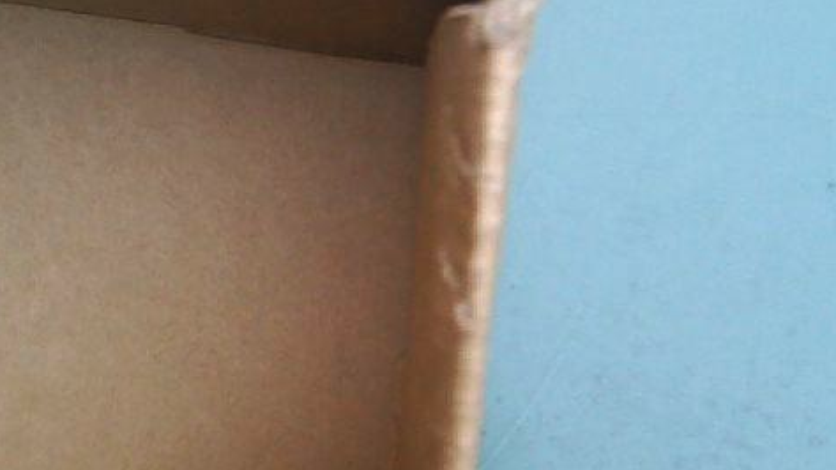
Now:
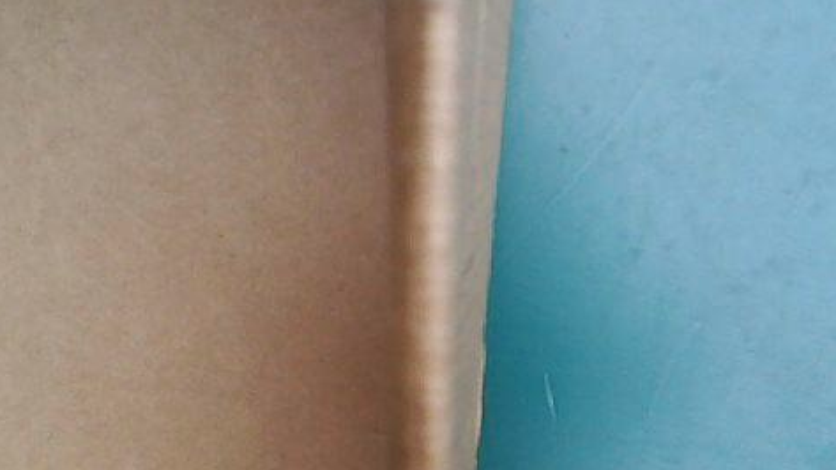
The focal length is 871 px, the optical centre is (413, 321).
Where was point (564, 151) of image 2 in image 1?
[481, 434]
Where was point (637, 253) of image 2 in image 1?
out of view
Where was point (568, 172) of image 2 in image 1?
[485, 452]
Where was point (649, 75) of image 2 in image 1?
[548, 376]
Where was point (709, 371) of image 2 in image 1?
out of view
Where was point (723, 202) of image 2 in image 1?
out of view
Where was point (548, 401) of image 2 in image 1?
out of view
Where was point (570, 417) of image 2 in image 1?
out of view
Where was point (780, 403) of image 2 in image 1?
out of view
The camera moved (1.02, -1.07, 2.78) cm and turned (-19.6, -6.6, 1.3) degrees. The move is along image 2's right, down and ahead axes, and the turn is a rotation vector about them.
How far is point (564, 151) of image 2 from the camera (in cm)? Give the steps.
Match in image 1: (481, 434)
Lens distortion: small
Without the rotation = (481, 434) rotated by (19.6, 6.6, -1.3) degrees = (585, 129)
Disparity in y = 129 - 151 = -22 px
Pixels from centre = 129 - 321 = -192 px
Depth = (focal length · move down - pixels from centre · move ahead) / disparity = (871 · (-1.07) - (-192) · 2.78) / (-22) = (-931.97 - (-533.76)) / (-22) = -398.21 / (-22) = 18.1 cm
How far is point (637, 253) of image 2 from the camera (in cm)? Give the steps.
Match in image 1: out of view, so can't triangulate
Depth ≈ 18.8 cm
